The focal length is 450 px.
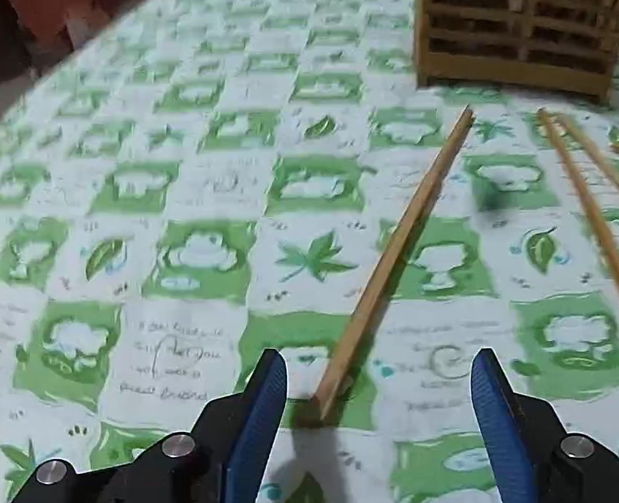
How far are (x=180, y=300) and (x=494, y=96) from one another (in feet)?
0.76

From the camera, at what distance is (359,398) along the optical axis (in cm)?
13.4

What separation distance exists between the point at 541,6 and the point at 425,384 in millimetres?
244

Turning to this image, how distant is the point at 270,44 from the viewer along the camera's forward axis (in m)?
0.34

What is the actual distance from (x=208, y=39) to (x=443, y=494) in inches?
15.09

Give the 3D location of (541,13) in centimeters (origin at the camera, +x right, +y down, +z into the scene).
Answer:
(14.2, -15.4, 22.9)

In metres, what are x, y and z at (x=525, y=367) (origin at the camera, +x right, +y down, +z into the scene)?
(0.072, 0.040, 0.135)

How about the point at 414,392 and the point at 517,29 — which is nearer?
the point at 414,392

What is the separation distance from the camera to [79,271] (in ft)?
0.58

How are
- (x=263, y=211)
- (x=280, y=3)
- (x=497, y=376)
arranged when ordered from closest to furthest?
(x=497, y=376)
(x=263, y=211)
(x=280, y=3)

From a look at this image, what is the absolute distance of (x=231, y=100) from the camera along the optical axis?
0.27 meters

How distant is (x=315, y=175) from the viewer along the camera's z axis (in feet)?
0.70

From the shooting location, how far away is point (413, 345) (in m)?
0.15

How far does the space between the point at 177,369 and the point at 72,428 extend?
0.04 metres

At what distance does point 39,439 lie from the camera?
0.12m

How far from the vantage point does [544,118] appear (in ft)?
0.79

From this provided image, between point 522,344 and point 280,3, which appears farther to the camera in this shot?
point 280,3

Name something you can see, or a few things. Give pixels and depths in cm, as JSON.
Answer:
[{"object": "holder", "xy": [525, 13], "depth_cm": 22.9}, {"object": "cloth", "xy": [85, 188], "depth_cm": 22.1}]
